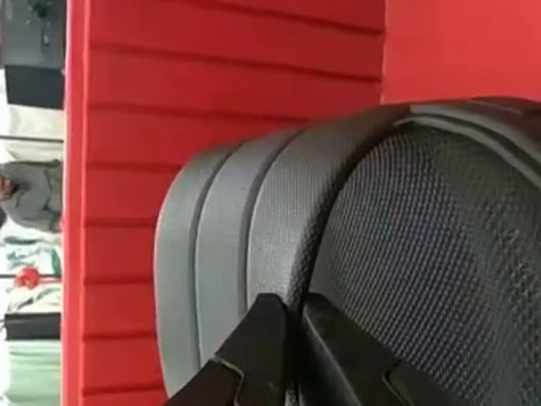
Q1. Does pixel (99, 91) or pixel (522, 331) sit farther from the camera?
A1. pixel (99, 91)

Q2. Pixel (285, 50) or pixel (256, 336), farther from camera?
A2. pixel (285, 50)

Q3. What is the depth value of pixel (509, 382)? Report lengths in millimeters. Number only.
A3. 100

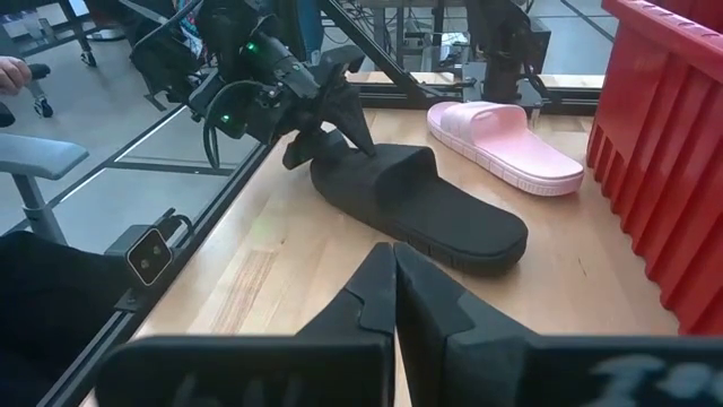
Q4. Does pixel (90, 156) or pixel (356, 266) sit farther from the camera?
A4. pixel (90, 156)

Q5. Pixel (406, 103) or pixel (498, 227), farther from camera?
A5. pixel (406, 103)

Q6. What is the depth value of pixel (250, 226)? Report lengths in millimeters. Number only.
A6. 439

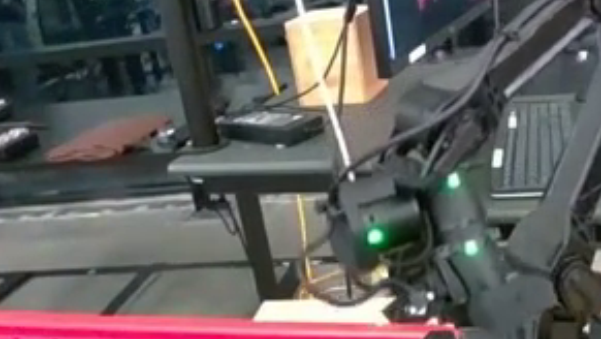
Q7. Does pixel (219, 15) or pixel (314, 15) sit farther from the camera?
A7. pixel (219, 15)

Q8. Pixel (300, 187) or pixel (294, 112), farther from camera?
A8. pixel (294, 112)

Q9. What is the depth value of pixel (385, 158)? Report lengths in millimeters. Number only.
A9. 561

